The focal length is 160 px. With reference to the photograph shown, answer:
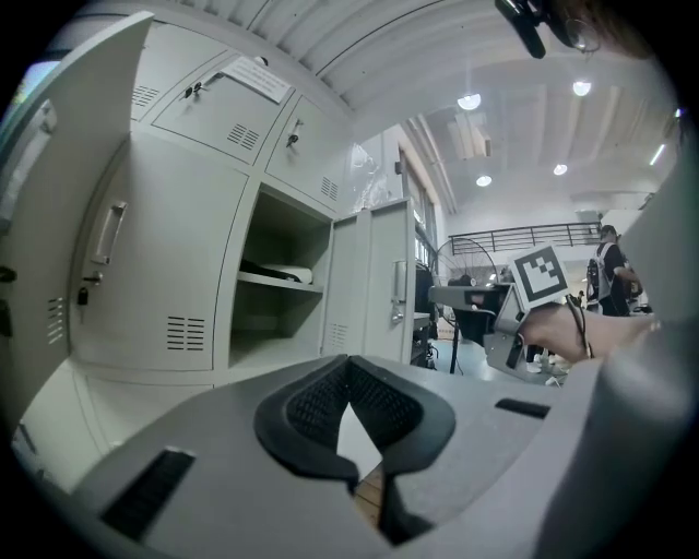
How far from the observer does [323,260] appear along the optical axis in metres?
0.572

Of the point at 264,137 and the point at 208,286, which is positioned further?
the point at 264,137

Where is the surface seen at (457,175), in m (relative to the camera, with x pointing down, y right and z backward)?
(-3.315, 3.597, -4.313)

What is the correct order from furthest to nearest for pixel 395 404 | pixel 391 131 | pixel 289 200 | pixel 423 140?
pixel 423 140, pixel 391 131, pixel 289 200, pixel 395 404

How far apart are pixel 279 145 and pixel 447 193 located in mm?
6297

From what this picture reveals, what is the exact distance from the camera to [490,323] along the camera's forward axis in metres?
0.195

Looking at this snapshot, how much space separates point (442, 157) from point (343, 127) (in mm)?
5124

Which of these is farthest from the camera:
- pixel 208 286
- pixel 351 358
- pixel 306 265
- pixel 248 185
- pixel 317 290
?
pixel 306 265

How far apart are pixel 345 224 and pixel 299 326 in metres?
0.416

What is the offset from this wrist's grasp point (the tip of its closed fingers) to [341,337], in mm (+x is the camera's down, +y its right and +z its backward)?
(111, -24, -309)

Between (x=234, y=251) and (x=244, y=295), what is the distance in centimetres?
42.8

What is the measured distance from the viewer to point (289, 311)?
67.1 cm

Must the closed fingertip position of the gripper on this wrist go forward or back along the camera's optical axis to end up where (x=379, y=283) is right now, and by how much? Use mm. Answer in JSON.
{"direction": "forward", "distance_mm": 271}

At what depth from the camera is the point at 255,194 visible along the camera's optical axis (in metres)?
0.323

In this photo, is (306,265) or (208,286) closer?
(208,286)

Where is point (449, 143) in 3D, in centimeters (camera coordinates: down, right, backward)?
(-364.0, 279.5, -334.8)

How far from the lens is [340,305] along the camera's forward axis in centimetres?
44.4

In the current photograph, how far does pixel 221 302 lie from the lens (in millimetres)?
269

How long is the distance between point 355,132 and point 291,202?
1465mm

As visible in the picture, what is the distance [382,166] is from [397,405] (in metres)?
2.305

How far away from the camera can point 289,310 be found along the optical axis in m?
0.673

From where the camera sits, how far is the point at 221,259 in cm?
27.2

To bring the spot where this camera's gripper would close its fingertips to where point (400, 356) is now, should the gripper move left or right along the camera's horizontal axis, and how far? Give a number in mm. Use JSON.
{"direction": "right", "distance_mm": 101}

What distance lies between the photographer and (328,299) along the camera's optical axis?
0.478 metres

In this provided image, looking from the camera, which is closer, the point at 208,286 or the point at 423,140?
the point at 208,286

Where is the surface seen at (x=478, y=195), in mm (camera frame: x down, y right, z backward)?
(-2981, 4885, -4798)

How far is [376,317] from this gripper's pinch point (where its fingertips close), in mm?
268
